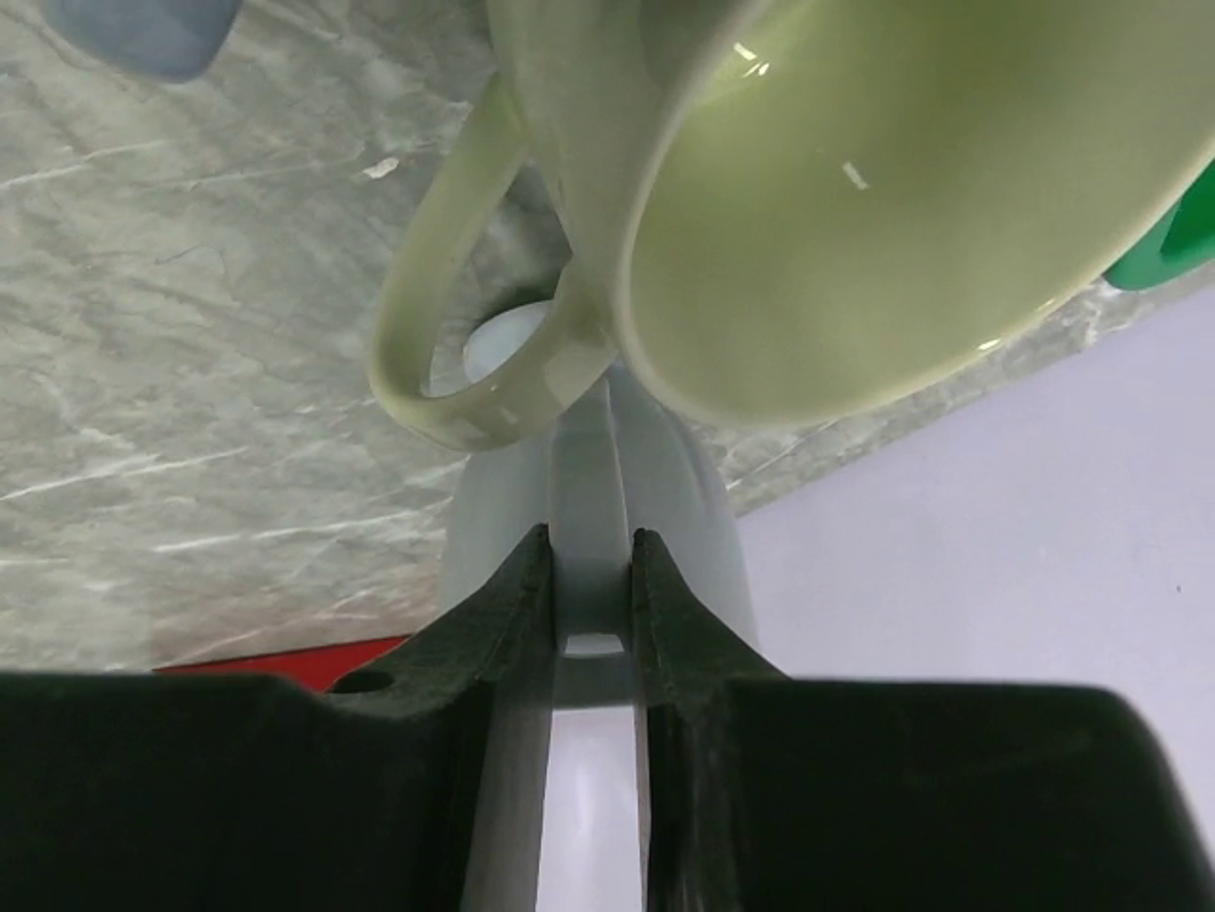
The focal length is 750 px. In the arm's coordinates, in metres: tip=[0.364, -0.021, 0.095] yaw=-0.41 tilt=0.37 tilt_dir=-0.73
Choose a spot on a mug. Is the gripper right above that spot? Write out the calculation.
Mug: at (821, 200)
Spot straight below the gripper: (491, 271)
Error right in the picture ≈ 0.055 m
Error up in the picture ≈ 0.047 m
Picture right, in the arm's axes = (cos(yaw), sin(yaw)) = (cos(-0.41), sin(-0.41)) = (0.917, -0.399)
Picture up, in the arm's axes = (-sin(yaw), cos(yaw)) = (0.399, 0.917)
Move = error right × picture right + error up × picture up = 0.055 × (0.917, -0.399) + 0.047 × (0.399, 0.917) = (0.069, 0.021) m
Goal = tip + move = (0.364, -0.021) + (0.069, 0.021) = (0.433, 0.000) m
Length of the move = √(0.069² + 0.021²) = 0.072 m
Lined up (within 0.02 m)? 0.072 ≥ 0.02, so no
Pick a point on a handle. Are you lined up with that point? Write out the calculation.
Handle: at (566, 352)
Spot straight below the gripper: (491, 271)
Error right in the picture ≈ 0.000 m
Error up in the picture ≈ 0.052 m, ignoring height (the point only appears below the landing spot because of the viewpoint)
Picture right, in the arm's axes = (cos(yaw), sin(yaw)) = (cos(-0.41), sin(-0.41)) = (0.917, -0.399)
Picture up, in the arm's axes = (-sin(yaw), cos(yaw)) = (0.399, 0.917)
Move = error right × picture right + error up × picture up = 0.000 × (0.917, -0.399) + 0.052 × (0.399, 0.917) = (0.021, 0.048) m
Goal = tip + move = (0.364, -0.021) + (0.021, 0.048) = (0.385, 0.027) m
Length of the move = √(0.021² + 0.048²) = 0.052 m
Lined up (within 0.02 m)? 0.052 ≥ 0.02, so no
